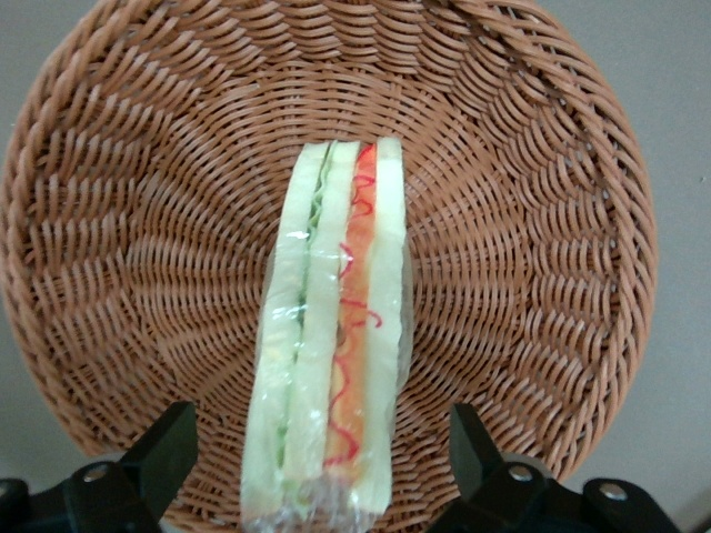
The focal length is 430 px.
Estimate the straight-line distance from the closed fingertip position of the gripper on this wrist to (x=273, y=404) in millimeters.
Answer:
32

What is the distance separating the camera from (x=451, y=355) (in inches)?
9.37

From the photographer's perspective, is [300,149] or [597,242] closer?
[597,242]

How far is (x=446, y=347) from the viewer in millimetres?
236

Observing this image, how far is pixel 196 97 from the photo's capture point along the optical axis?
0.212 m

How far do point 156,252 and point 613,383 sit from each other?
23.6 cm

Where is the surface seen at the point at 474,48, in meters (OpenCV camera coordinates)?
(0.048, -0.092, 0.175)

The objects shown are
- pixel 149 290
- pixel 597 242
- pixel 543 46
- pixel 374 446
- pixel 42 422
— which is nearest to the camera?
pixel 374 446

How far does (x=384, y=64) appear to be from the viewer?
0.206m

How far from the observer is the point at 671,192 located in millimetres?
223

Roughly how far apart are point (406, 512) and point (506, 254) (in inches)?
5.78

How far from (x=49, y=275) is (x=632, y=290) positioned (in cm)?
26.6

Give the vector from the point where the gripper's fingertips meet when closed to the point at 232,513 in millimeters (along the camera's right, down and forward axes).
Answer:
(-57, 80, 72)

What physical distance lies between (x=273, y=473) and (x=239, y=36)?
18.0cm

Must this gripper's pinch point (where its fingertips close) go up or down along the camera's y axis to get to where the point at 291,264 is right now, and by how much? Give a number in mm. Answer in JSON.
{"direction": "up", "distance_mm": 55}

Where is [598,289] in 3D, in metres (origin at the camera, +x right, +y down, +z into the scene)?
(0.106, 0.007, 0.189)

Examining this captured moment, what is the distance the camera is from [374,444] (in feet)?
0.442

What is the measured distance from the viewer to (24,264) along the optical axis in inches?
7.85

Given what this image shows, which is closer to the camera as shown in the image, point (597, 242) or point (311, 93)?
point (597, 242)

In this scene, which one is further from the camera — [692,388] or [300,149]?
[692,388]

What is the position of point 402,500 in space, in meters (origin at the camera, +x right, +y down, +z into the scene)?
(0.024, 0.125, 0.235)

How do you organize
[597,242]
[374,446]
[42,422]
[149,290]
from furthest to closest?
[42,422], [149,290], [597,242], [374,446]

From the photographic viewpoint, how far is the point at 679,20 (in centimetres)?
20.5

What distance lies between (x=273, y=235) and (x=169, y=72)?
3.52 inches

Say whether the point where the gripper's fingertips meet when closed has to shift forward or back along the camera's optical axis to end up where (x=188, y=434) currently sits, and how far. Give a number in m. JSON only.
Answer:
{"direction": "back", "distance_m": 0.022}

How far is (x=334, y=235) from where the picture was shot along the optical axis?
0.158 m
